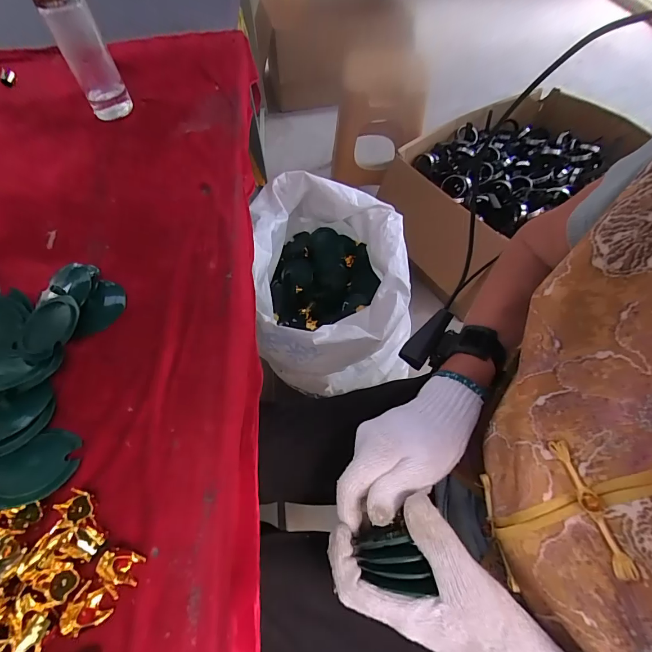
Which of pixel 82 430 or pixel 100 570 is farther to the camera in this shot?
pixel 82 430

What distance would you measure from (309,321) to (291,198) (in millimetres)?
280

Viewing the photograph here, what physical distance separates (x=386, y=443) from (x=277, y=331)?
0.308 m

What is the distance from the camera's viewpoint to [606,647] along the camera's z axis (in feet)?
0.775

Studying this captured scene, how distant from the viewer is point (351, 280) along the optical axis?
886 millimetres

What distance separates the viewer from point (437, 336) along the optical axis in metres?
0.410

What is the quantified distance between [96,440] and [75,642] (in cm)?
14.4

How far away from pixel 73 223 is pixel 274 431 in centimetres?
40.6

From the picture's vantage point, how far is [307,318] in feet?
2.772

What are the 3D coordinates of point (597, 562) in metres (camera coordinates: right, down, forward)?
(0.168, 0.147, 0.247)

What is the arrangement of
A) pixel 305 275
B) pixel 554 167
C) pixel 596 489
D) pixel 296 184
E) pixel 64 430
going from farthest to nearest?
pixel 554 167 → pixel 305 275 → pixel 296 184 → pixel 64 430 → pixel 596 489

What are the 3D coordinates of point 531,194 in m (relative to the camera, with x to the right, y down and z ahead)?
(0.590, -0.384, 1.087)

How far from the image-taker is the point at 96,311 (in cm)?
39.2

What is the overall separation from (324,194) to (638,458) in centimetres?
63.0

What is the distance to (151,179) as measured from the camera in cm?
52.4

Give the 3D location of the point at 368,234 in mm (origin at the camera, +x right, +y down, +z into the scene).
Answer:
(85, -193, 760)

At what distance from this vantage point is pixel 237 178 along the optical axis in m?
0.578

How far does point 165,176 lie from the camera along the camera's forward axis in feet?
1.713

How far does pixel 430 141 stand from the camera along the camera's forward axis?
1.227 meters

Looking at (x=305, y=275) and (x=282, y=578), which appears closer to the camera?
(x=282, y=578)

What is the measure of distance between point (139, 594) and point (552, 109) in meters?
1.702

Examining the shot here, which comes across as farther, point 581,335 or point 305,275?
point 305,275

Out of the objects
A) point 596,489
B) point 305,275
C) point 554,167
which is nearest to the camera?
point 596,489
